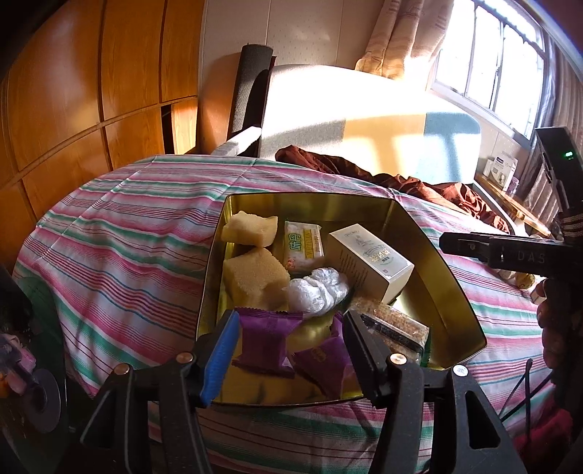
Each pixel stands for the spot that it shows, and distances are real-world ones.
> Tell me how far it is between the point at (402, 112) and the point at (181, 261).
I'd say 1.06 m.
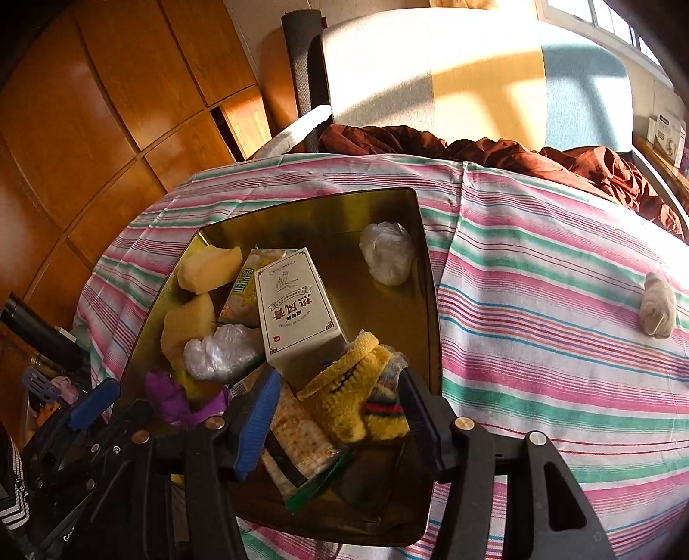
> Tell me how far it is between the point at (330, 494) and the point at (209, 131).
I'd say 1.24 m.
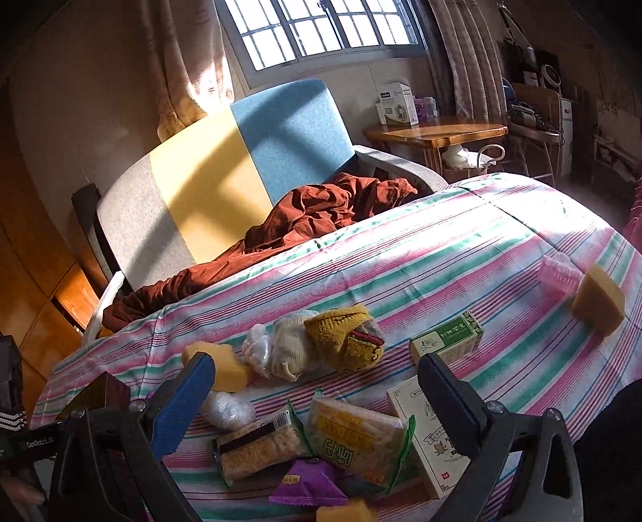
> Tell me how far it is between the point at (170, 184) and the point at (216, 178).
I'd say 0.19 m.
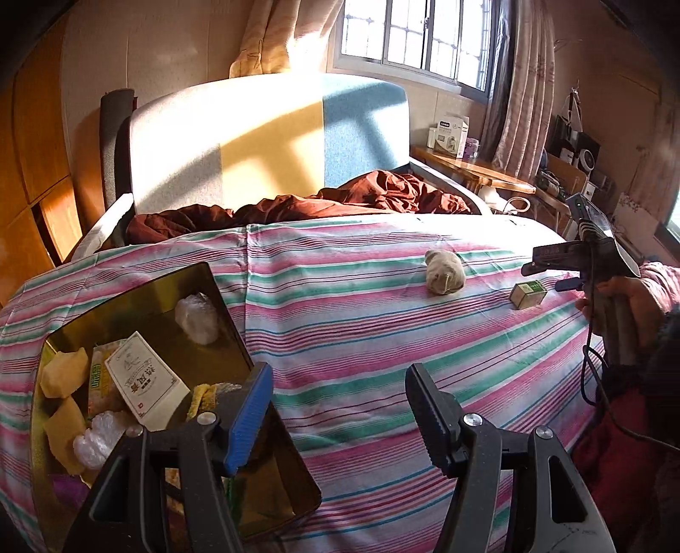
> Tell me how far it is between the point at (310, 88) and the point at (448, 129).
I'd say 0.76 m.
